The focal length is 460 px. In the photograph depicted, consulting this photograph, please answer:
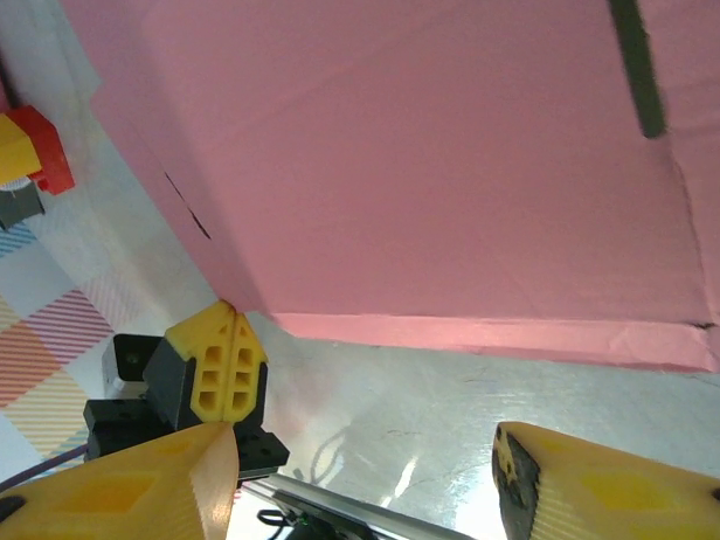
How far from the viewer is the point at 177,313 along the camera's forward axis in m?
0.418

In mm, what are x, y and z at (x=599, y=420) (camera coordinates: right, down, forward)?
(89, 56, 169)

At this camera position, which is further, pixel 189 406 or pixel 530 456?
pixel 189 406

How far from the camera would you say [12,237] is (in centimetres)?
65.6

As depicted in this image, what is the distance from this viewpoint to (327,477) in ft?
1.369

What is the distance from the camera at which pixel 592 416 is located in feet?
0.560

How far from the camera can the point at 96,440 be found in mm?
233

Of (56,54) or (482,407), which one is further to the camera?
(56,54)

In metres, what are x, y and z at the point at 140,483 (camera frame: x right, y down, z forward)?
(-0.034, 0.033, 0.070)

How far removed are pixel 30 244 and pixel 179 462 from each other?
75.2 centimetres

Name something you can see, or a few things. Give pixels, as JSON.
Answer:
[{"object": "card", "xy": [397, 154]}]

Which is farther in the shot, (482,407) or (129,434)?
(129,434)

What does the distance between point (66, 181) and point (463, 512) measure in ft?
1.305

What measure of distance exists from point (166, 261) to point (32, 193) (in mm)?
239

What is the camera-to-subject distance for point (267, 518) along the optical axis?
57.6 centimetres

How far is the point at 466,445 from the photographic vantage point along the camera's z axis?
0.779 ft

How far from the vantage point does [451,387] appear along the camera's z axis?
21.6 cm

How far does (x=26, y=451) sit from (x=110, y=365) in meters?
0.462
